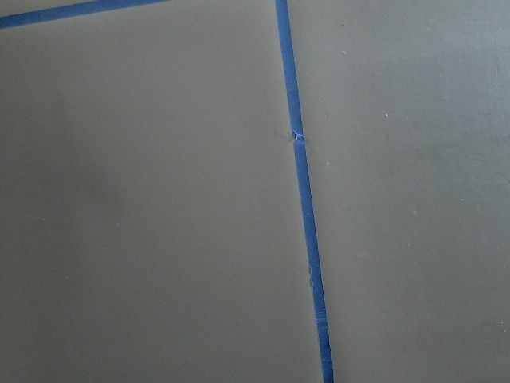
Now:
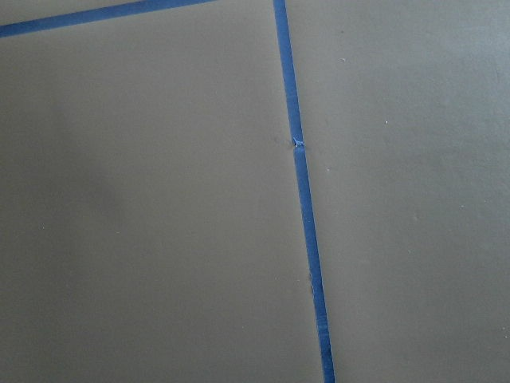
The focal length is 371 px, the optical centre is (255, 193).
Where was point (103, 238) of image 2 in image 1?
[103, 230]
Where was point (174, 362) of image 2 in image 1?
[173, 355]
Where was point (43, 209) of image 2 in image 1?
[43, 201]
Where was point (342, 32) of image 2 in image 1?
[342, 25]
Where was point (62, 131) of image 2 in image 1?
[62, 123]
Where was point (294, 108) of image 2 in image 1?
[294, 100]
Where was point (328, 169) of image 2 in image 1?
[328, 162]
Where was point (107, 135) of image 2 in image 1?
[108, 127]
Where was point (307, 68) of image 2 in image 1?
[308, 61]
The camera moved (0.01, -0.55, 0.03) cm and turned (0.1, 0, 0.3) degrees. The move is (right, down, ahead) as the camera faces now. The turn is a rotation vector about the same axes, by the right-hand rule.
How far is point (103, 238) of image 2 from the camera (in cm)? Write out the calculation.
Match in image 1: (103, 230)
Lens distortion: small
Without the rotation = (103, 230) rotated by (-0.1, 0, -0.3) degrees = (103, 231)
Parallax in y = 231 - 238 = -7 px, too small to triangulate
Depth by eye: about 33.2 cm
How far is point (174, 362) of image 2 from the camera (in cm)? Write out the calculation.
Match in image 1: (173, 355)
Lens distortion: small
Without the rotation = (173, 355) rotated by (-0.1, 0, -0.3) degrees = (174, 356)
Parallax in y = 356 - 362 = -6 px, too small to triangulate
Depth by eye: about 34.0 cm
